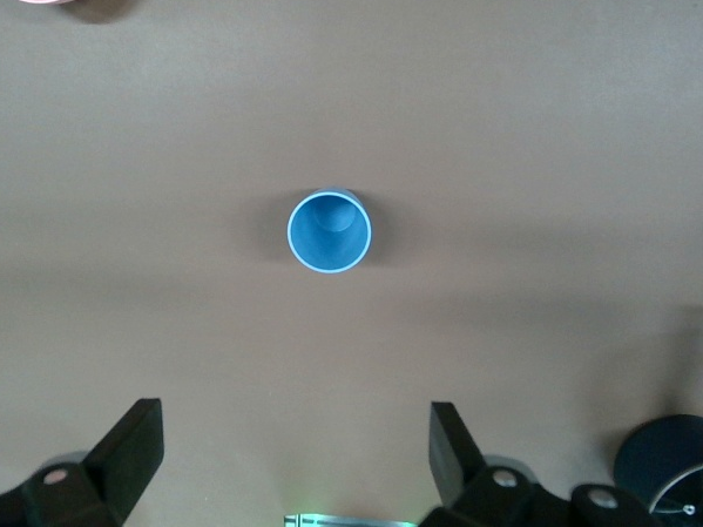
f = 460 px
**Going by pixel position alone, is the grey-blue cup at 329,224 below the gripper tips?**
No.

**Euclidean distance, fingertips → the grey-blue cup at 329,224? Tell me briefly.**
About 14.7 inches straight-line.

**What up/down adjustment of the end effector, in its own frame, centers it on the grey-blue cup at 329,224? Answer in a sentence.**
It's 1.7 inches up in the gripper's frame.

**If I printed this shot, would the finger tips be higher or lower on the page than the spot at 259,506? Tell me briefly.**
The finger tips are higher in the shot.

